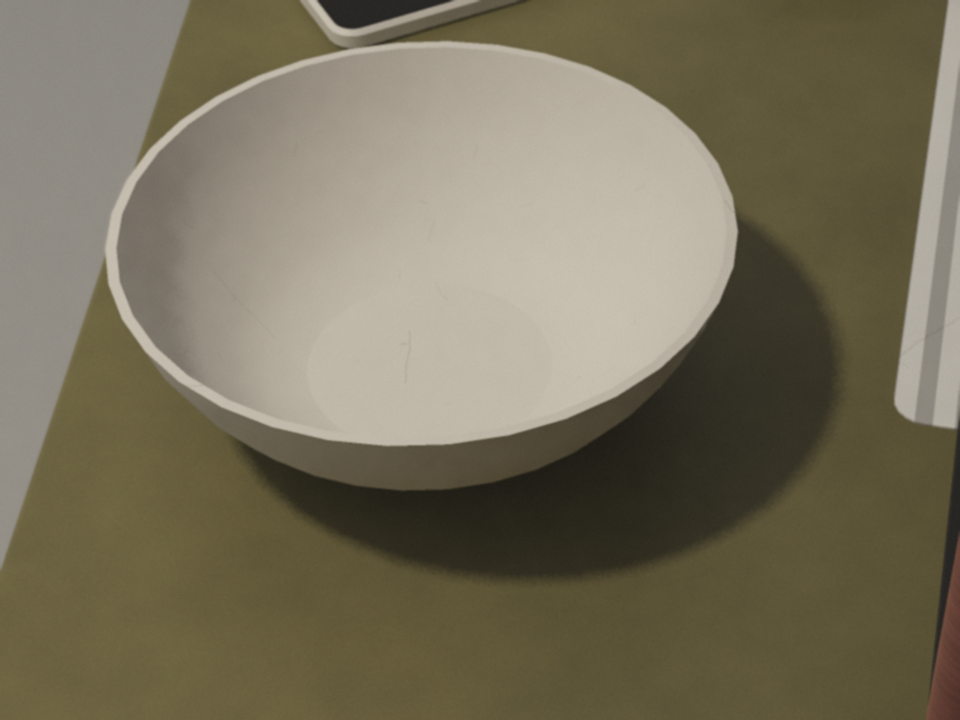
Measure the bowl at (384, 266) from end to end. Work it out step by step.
Physical size ~ 17.2 cm
Endpoints: (107, 266), (732, 266)
Size in pixels = 732 - 107 = 625 px
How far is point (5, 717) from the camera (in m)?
0.563
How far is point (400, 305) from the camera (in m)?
0.671
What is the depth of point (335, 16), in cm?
77.9
